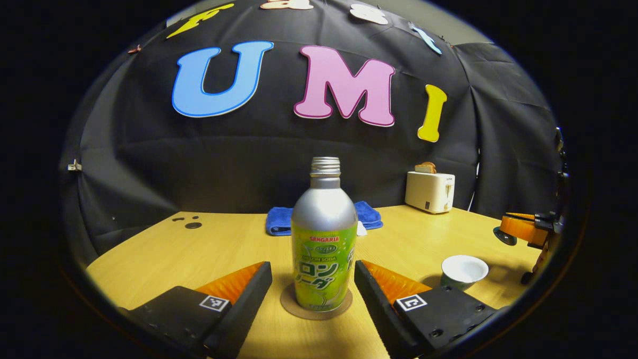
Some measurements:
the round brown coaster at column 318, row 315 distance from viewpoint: 135 mm.
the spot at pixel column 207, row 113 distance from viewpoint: 358 mm.
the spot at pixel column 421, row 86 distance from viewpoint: 507 mm.
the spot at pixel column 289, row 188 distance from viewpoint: 505 mm.
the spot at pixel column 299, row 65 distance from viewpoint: 390 mm.
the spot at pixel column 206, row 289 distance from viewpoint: 74 mm.
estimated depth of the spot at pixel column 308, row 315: 133 mm.
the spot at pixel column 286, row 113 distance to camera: 429 mm.
